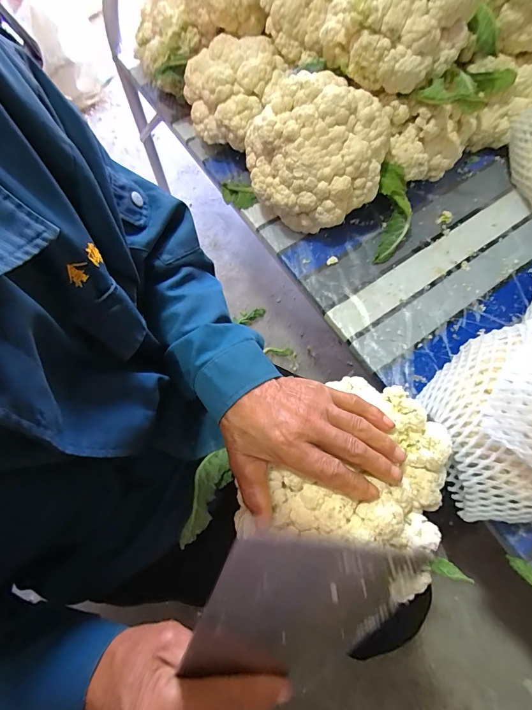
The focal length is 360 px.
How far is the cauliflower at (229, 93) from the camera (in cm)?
53.5
